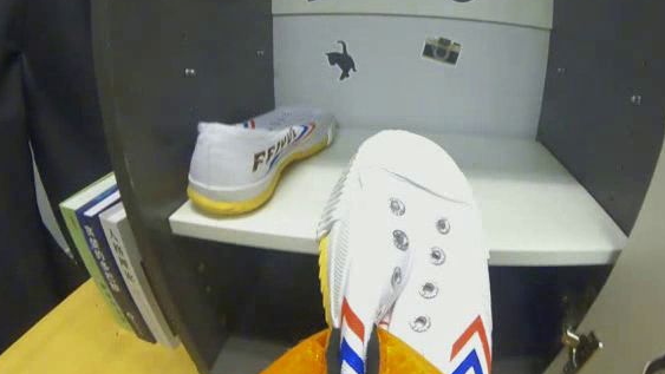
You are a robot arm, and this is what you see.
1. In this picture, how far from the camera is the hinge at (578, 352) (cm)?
approximately 23.0 centimetres
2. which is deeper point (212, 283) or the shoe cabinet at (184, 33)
point (212, 283)
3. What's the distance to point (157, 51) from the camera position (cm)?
approximately 23.0 centimetres
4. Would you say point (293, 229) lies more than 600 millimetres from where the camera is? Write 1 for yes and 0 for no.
0
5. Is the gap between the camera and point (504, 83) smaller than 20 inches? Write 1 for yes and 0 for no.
1
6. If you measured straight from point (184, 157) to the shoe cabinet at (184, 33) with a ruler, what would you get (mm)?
approximately 110 millimetres
